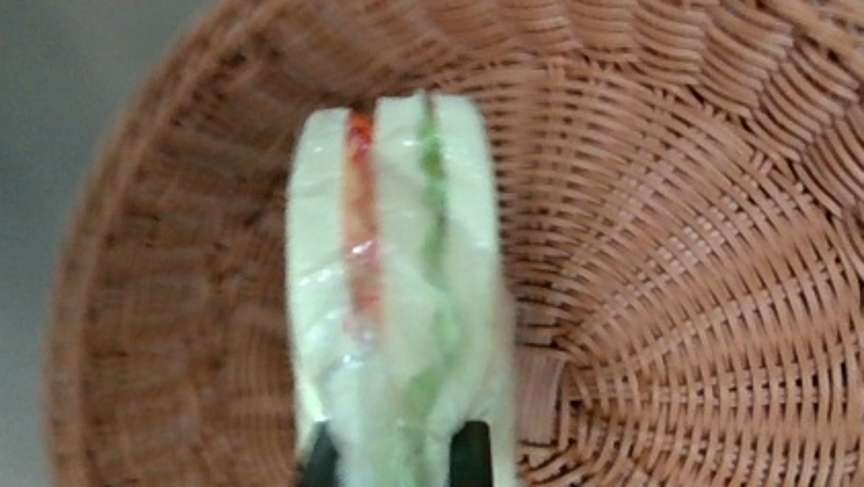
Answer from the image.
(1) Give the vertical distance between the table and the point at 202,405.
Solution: roughly 19 mm
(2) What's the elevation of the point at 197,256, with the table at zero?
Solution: roughly 25 mm
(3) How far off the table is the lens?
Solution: roughly 270 mm
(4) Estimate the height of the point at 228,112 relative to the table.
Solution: roughly 40 mm
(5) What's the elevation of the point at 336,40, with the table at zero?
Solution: roughly 35 mm
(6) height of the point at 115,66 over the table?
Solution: roughly 0 mm
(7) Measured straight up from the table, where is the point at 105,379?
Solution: roughly 47 mm
